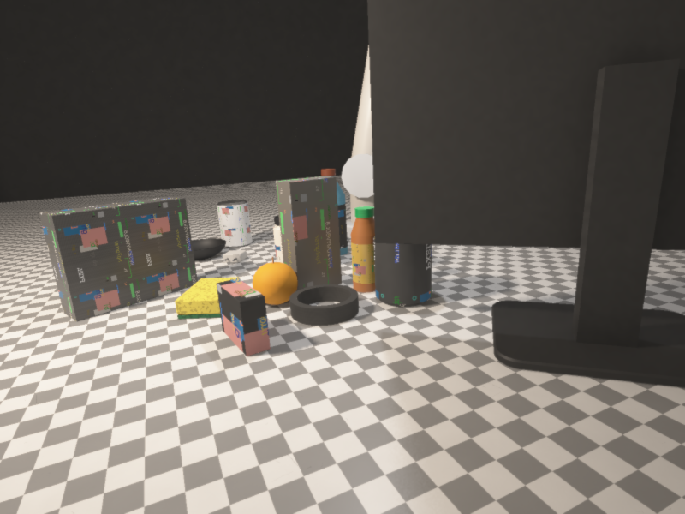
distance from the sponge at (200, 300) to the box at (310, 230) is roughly nineteen centimetres
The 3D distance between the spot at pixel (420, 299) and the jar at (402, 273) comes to five centimetres.
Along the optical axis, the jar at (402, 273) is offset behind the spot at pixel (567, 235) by thirteen centimetres.
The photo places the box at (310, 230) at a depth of sixty-three centimetres.
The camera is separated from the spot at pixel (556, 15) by thirty-eight centimetres.
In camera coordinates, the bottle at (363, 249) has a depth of sixty-two centimetres.
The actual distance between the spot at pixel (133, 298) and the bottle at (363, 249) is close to thirty-seven centimetres.
